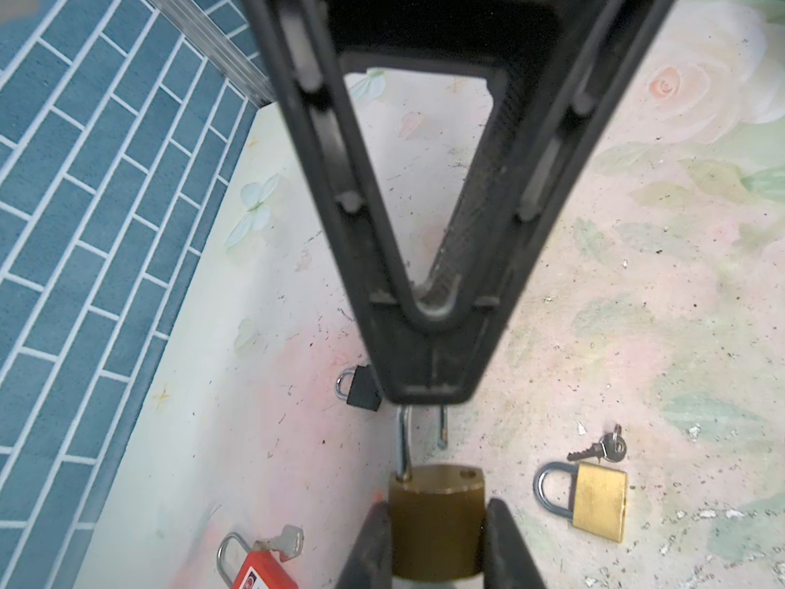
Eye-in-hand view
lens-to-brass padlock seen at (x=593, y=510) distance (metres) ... 0.246
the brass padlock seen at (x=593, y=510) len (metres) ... 0.054
